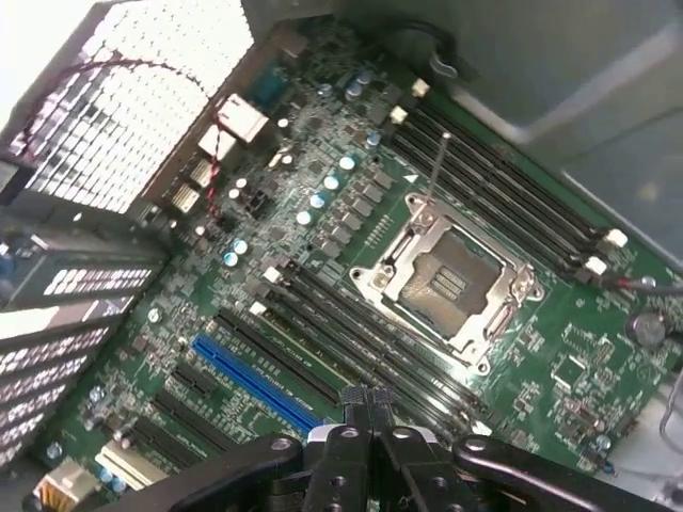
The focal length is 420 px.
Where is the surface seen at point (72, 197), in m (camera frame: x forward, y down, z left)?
(0.171, -0.026, 0.110)

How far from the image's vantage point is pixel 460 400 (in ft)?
0.82

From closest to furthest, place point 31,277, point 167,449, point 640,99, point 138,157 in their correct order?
point 31,277 → point 640,99 → point 138,157 → point 167,449

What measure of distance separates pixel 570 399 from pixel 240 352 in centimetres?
20.3

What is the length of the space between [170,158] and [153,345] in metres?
0.11

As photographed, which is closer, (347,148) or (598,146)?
(598,146)

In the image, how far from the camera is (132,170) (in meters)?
0.20

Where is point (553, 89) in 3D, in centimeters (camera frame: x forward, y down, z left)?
(19.9, -8.2, -10.2)

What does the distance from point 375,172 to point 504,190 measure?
78 millimetres

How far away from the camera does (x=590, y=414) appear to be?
0.25 metres

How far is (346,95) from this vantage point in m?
0.26

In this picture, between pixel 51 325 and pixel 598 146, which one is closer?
pixel 51 325

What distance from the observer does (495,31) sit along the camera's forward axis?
191mm

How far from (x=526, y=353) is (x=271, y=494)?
20.8cm

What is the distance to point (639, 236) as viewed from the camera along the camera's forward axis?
25.3 cm

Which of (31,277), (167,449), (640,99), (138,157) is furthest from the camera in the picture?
(167,449)

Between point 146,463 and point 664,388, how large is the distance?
31.7 cm

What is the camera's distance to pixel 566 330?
25.5 centimetres

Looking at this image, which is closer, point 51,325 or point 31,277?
point 31,277

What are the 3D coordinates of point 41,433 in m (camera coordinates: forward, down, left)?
(0.250, 0.104, 0.180)

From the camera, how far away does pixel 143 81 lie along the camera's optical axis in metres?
0.16

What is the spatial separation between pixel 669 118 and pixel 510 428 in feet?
0.60

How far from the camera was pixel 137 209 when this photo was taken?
0.726 feet
